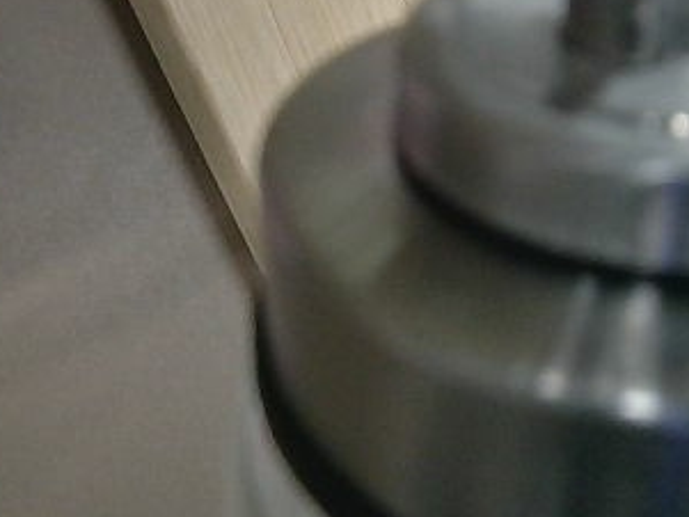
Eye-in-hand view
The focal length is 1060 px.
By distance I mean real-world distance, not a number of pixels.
The spot at pixel (14, 165) lies at a distance from the spot at pixel (168, 458) of about 11 cm.
As the crow flies, the spot at pixel (410, 35) to the spot at pixel (646, 444) is 8 cm.
Of the spot at pixel (14, 165) and the spot at pixel (646, 444), the shallower in depth is the spot at pixel (646, 444).
